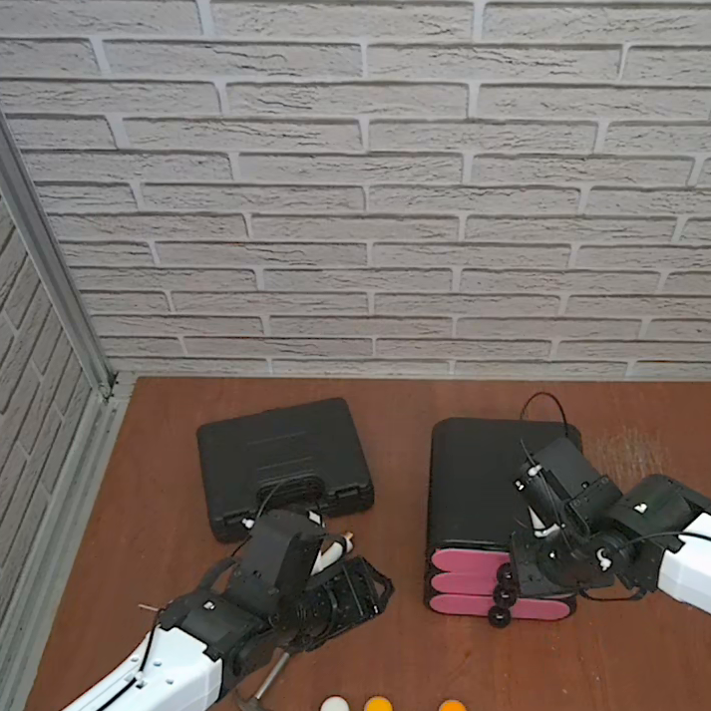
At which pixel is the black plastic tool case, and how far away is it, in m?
(318, 446), 1.076 m
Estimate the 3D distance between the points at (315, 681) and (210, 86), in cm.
75.0
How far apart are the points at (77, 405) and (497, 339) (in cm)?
70.8
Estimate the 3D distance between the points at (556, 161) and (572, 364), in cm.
37.7
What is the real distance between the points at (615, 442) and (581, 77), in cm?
53.5
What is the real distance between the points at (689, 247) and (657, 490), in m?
0.638
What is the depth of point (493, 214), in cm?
103.0
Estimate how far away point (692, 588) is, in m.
0.533
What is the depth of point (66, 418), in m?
1.161
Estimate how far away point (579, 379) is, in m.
1.254
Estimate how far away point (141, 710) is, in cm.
50.7
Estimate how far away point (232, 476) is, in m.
1.033
